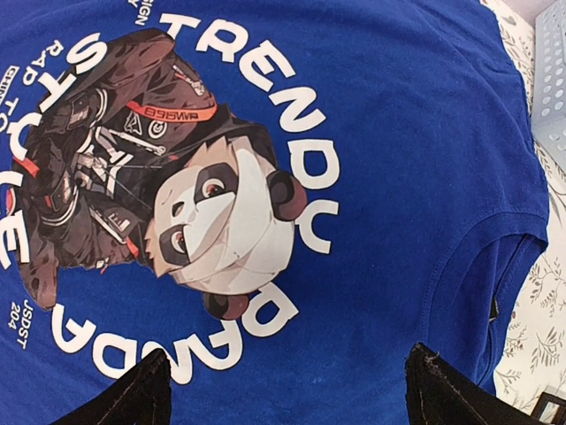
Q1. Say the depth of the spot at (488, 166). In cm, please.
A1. 17.7 cm

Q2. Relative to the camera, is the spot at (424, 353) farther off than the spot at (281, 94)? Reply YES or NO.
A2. NO

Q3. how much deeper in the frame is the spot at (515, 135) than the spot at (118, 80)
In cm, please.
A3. 3.1 cm

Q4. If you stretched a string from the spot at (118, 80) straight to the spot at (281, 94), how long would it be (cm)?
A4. 9.9 cm

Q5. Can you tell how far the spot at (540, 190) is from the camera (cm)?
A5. 17.7 cm

